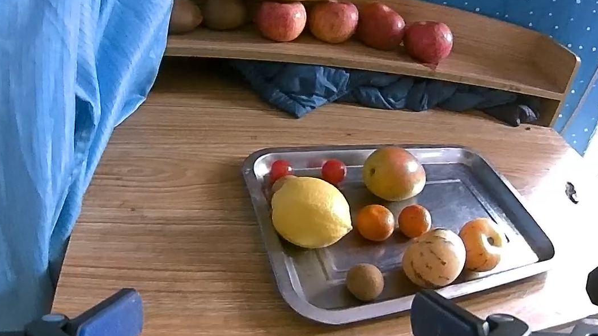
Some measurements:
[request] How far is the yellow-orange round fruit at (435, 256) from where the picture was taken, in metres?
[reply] about 0.298 m
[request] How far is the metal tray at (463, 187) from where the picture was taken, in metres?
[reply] about 0.443 m
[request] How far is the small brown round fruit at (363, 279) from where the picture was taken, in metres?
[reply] about 0.298 m
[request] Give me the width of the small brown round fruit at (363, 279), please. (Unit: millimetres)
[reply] about 28 mm
